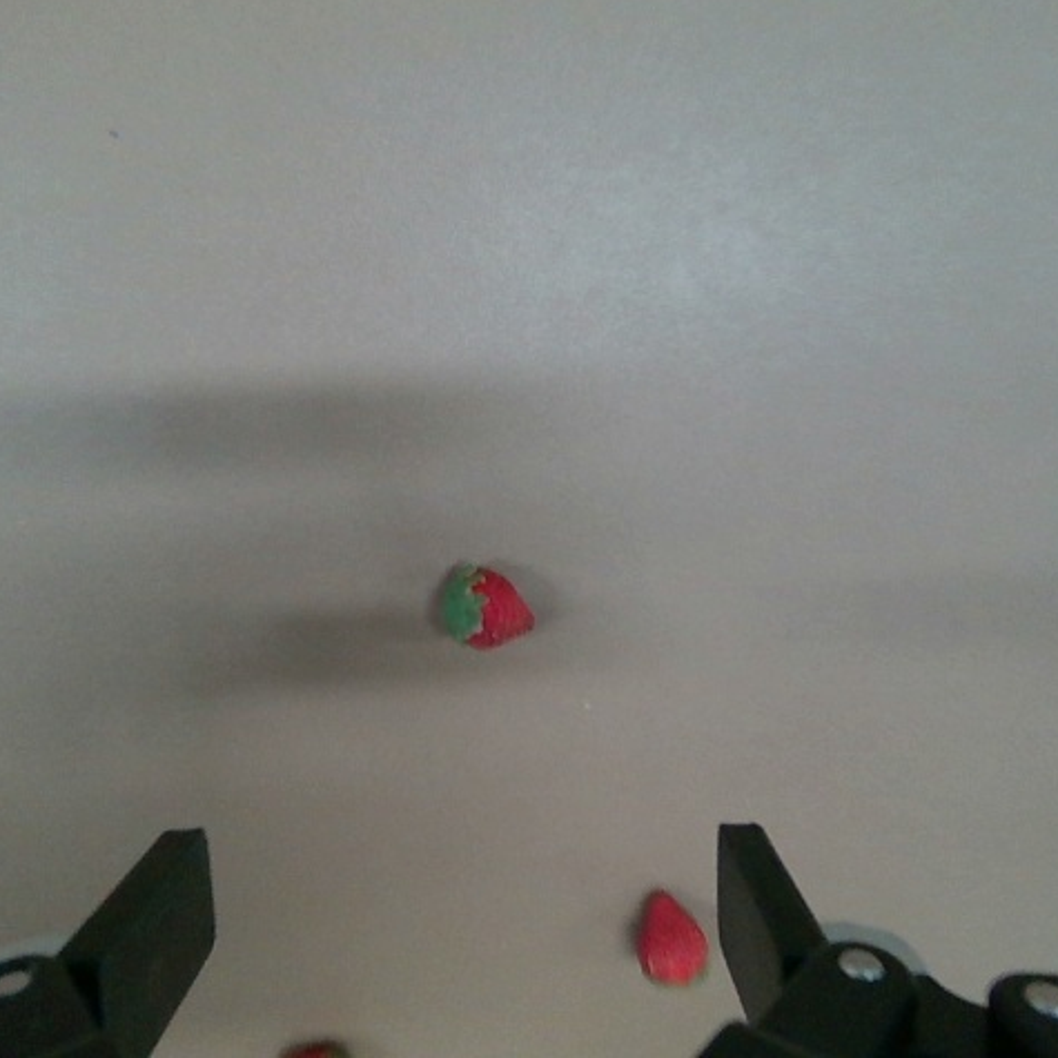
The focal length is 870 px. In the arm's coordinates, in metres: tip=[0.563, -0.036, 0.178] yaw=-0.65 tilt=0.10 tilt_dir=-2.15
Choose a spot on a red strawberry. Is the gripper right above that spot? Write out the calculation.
Red strawberry: pixel (673, 947)
Spot straight below the gripper: (486, 589)
Gap right in the picture: about 0.077 m
Gap up in the picture: about -0.160 m
Picture right, in the arm's axes = (cos(yaw), sin(yaw)) = (cos(-0.65), sin(-0.65)) = (0.796, -0.605)
Picture up, in the arm's axes = (-sin(yaw), cos(yaw)) = (0.605, 0.796)
Move = gap right * picture right + gap up * picture up = 0.077 * (0.796, -0.605) + (-0.160) * (0.605, 0.796) = (-0.036, -0.174) m
Goal = tip + move = (0.563, -0.036) + (-0.036, -0.174) = (0.527, -0.210) m
Distance to move = sqrt((-0.036)^2 + (-0.174)^2) = 0.178 m
Lined up (within 0.02 m)? 0.178 >= 0.02, so no
